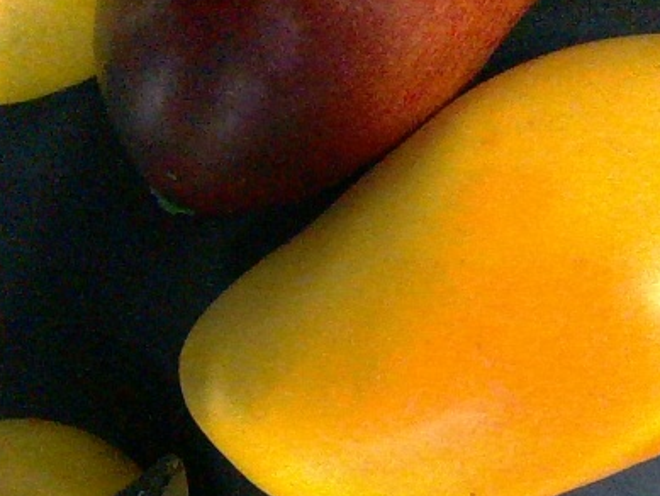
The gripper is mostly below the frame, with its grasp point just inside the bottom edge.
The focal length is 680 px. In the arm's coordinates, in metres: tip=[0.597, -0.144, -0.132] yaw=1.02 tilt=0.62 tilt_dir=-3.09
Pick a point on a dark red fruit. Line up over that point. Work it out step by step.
Dark red fruit: pixel (306, 39)
Spot straight below the gripper: (460, 485)
Error right in the picture ~ -0.015 m
Error up in the picture ~ 0.060 m
Picture right, in the arm's axes = (cos(yaw), sin(yaw)) = (cos(1.02), sin(1.02)) = (0.523, 0.852)
Picture up, in the arm's axes = (-sin(yaw), cos(yaw)) = (-0.852, 0.523)
Move = error right * picture right + error up * picture up = -0.015 * (0.523, 0.852) + 0.060 * (-0.852, 0.523) = (-0.059, 0.019) m
Goal = tip + move = (0.597, -0.144) + (-0.059, 0.019) = (0.538, -0.125) m
Length of the move = sqrt((-0.059)**2 + 0.019**2) = 0.062 m
Lined up to begin with (within 0.02 m)? 0.062 >= 0.02, so no
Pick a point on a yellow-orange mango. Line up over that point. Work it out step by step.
Yellow-orange mango: pixel (560, 276)
Spot straight below the gripper: (460, 485)
Error right in the picture ~ 0.015 m
Error up in the picture ~ 0.031 m
Picture right, in the arm's axes = (cos(yaw), sin(yaw)) = (cos(1.02), sin(1.02)) = (0.523, 0.852)
Picture up, in the arm's axes = (-sin(yaw), cos(yaw)) = (-0.852, 0.523)
Move = error right * picture right + error up * picture up = 0.015 * (0.523, 0.852) + 0.031 * (-0.852, 0.523) = (-0.019, 0.029) m
Goal = tip + move = (0.597, -0.144) + (-0.019, 0.029) = (0.578, -0.115) m
Length of the move = sqrt((-0.019)**2 + 0.029**2) = 0.035 m
Lined up to begin with (within 0.02 m)? 0.035 >= 0.02, so no
